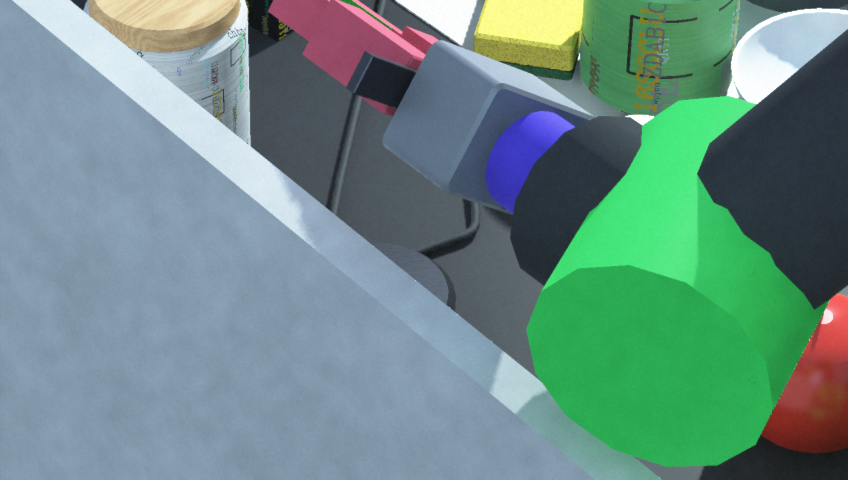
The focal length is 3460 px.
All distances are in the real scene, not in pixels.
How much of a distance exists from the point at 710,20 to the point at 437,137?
1.798ft

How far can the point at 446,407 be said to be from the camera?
140.3cm

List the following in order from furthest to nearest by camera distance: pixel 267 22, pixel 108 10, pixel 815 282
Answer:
pixel 267 22
pixel 108 10
pixel 815 282

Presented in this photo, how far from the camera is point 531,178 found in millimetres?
1348

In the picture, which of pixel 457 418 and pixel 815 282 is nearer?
pixel 815 282

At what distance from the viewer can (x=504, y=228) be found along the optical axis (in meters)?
1.890

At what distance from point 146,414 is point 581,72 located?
1.459ft

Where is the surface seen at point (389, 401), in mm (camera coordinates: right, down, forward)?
(-14, 67, 1439)

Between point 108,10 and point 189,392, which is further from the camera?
point 108,10

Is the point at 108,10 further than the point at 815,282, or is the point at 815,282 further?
the point at 108,10

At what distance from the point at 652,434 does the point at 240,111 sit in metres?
0.605

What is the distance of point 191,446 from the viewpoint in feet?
5.279

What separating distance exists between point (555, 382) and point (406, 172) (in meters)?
0.616

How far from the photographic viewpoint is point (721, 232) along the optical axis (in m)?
1.278

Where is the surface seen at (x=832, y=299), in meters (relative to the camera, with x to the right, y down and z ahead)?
(0.206, 0.030, 1.741)

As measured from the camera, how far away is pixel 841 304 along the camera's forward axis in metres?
1.739

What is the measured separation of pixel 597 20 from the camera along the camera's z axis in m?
1.930

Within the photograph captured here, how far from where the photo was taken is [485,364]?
1.382 metres

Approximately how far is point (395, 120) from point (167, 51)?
1.391 feet

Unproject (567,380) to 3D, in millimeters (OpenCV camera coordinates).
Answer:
(54, 53, 1314)

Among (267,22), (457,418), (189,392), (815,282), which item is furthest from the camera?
(267,22)

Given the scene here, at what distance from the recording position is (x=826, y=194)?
127.4 centimetres

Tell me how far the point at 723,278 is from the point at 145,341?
410 mm
